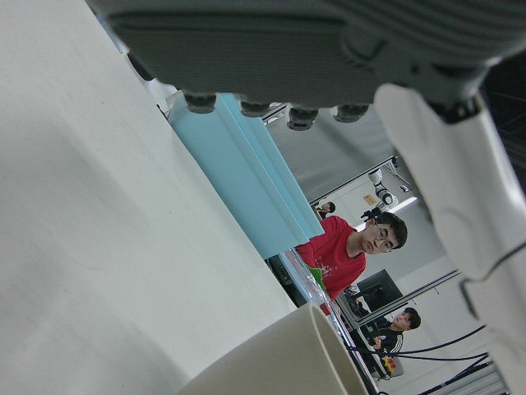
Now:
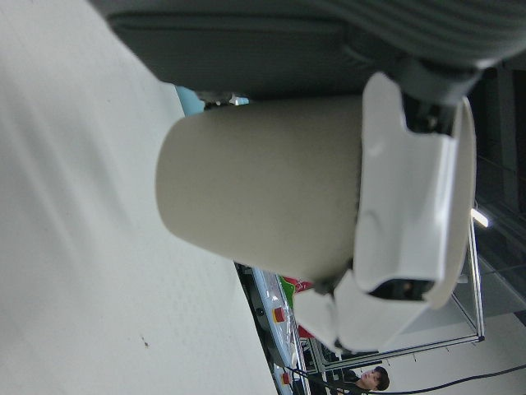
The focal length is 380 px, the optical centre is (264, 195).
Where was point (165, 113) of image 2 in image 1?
[196, 185]
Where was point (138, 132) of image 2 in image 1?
[193, 222]
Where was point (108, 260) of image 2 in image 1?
[225, 349]
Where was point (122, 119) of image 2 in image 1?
[182, 221]
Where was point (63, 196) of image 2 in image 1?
[187, 320]
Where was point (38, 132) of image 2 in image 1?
[157, 281]
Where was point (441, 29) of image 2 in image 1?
on the gripper
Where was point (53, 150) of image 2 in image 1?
[168, 288]
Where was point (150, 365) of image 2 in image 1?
out of view
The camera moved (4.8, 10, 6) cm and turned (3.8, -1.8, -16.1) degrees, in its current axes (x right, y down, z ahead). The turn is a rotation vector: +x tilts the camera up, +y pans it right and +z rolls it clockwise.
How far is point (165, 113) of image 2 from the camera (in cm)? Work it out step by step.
In image 1: (196, 185)
Lens distortion: small
Without the rotation = (196, 185) rotated by (-3.8, 1.8, 16.1) degrees = (210, 193)
Disparity in y = 193 - 113 = 80 px
Pixels from centre = 193 - 195 = -2 px
Depth = (focal length · move down - pixels from centre · move ahead) / disparity = (380 · 10 - (-2) · 6) / 80 = (3800 - (-12)) / 80 = 3812 / 80 = 47.6 cm
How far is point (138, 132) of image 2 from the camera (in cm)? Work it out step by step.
In image 1: (193, 222)
Lens distortion: small
Without the rotation = (193, 222) rotated by (-3.8, 1.8, 16.1) degrees = (197, 228)
Disparity in y = 228 - 132 = 96 px
Pixels from centre = 228 - 195 = 33 px
Depth = (focal length · move down - pixels from centre · move ahead) / disparity = (380 · 10 - 33 · 6) / 96 = (3800 - 198) / 96 = 3602 / 96 = 37.5 cm
